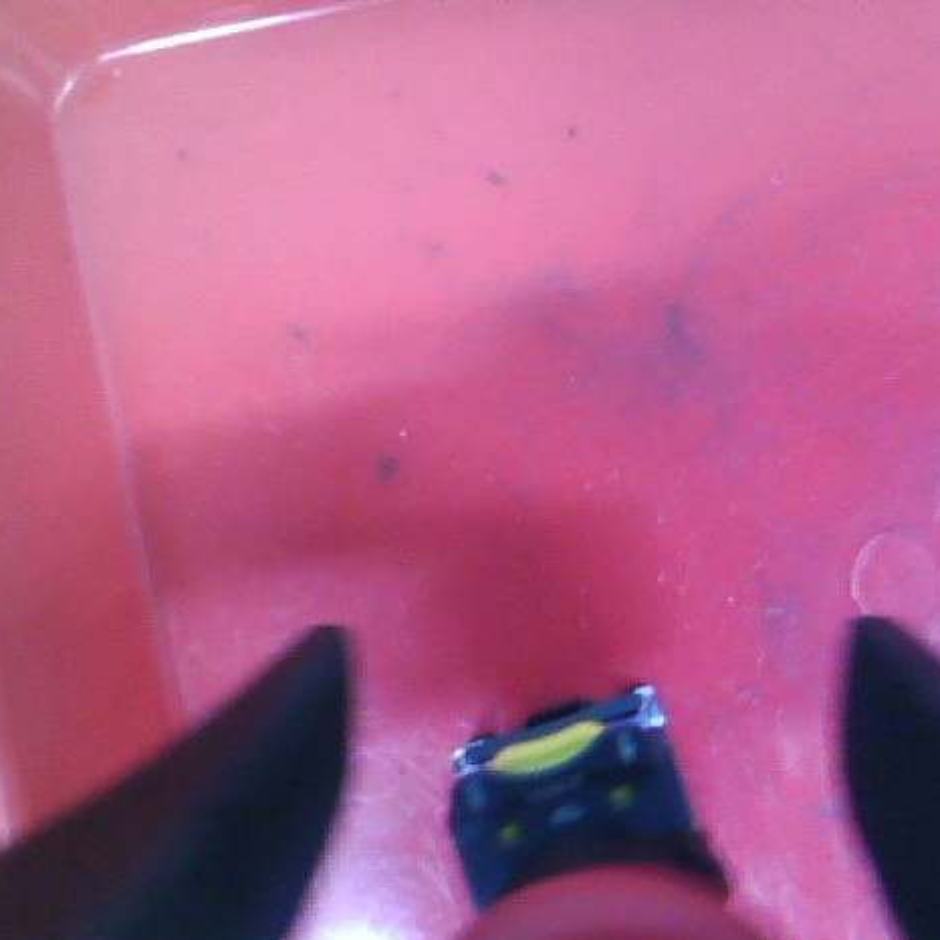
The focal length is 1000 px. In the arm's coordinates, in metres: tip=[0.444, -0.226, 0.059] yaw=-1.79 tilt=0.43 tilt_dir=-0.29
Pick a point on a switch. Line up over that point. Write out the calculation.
Switch: pixel (577, 797)
Going straight down, the gripper lands at: (590, 633)
Offset right in the image ≈ -0.002 m
Offset up in the image ≈ -0.023 m
Image right, in the arm's axes = (cos(yaw), sin(yaw)) = (cos(-1.79), sin(-1.79)) = (-0.217, -0.976)
Image up, in the arm's axes = (-sin(yaw), cos(yaw)) = (0.976, -0.217)
Move = offset right × image right + offset up × image up = -0.002 × (-0.217, -0.976) + (-0.023) × (0.976, -0.217) = (-0.022, 0.007) m
Goal = tip + move = (0.444, -0.226) + (-0.022, 0.007) = (0.422, -0.219) m
Distance to move = √((-0.022)² + 0.007²) = 0.023 m
Lined up to begin with (within 0.02 m)? 0.023 ≥ 0.02, so no
